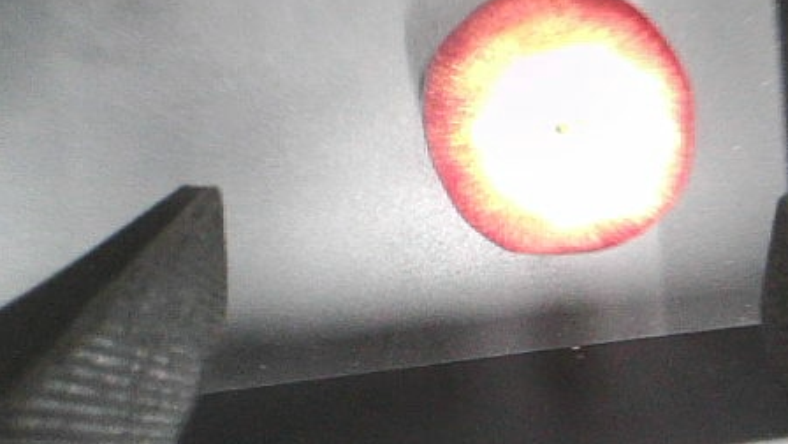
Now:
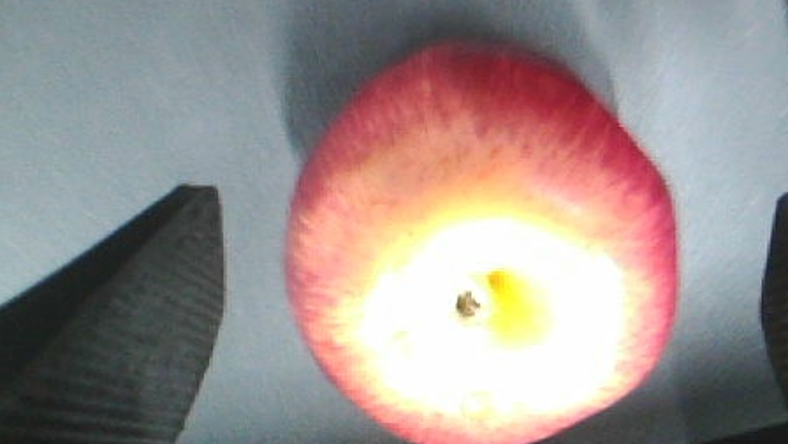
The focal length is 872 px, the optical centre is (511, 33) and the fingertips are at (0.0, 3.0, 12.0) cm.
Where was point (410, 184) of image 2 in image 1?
[534, 44]
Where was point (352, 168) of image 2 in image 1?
[493, 34]
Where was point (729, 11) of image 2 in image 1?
[735, 1]
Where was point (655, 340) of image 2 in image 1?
[678, 180]
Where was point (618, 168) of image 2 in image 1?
[667, 58]
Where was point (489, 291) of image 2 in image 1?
[577, 124]
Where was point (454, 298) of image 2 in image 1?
[554, 125]
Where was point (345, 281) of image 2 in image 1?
[483, 103]
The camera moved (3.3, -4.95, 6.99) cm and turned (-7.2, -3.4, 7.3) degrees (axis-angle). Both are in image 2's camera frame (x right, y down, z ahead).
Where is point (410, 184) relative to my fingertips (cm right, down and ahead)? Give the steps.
Same point in image 1: (534, 44)
Lens distortion: small
With the camera's turn undone = (534, 44) rotated by (7.2, 3.4, -7.3) degrees = (580, -72)
Parallax in y = -72 - 184 = -256 px
Pixels from centre = -72 - 33 = -105 px
Depth = (focal length · move down - pixels from centre · move ahead) / parallax = (872 · (-4.95) - (-105) · 6.99) / (-256) = (-4316.4 - (-733.95)) / (-256) = -3582.45 / (-256) = 14.0 cm
Right of the camera = (x - centre x) · depth / focal length = (410 - 511) · 14.0 / 872 = -1.6 cm
Down from the camera = (y - centre y) · depth / focal length = (184 - 33) · 14.0 / 872 = 2.4 cm
Offset = (right, down, depth) - fingertips = (-1.6, 2.4, 14.0) - (0.0, 3.0, 12.0) = (-1.6, -0.6, 2.0) cm
Between the fingers? no
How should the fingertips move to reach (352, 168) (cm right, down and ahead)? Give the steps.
Same point in image 1: (493, 34)
Lens distortion: small
With the camera's turn undone = (493, 34) rotated by (7.2, 3.4, -7.3) degrees = (538, -77)
Parallax in y = -77 - 168 = -245 px
Pixels from centre = -77 - 33 = -110 px
Depth = (focal length · move down - pixels from centre · move ahead) / parallax = (872 · (-4.95) - (-110) · 6.99) / (-245) = (-4316.4 - (-768.9)) / (-245) = -3547.5 / (-245) = 14.5 cm
Right of the camera = (x - centre x) · depth / focal length = (352 - 511) · 14.5 / 872 = -2.6 cm
Down from the camera = (y - centre y) · depth / focal length = (168 - 33) · 14.5 / 872 = 2.2 cm
Offset = (right, down, depth) - fingertips = (-2.6, 2.2, 14.5) - (0.0, 3.0, 12.0) = (-2.6, -0.8, 2.5) cm
Between the fingers? no
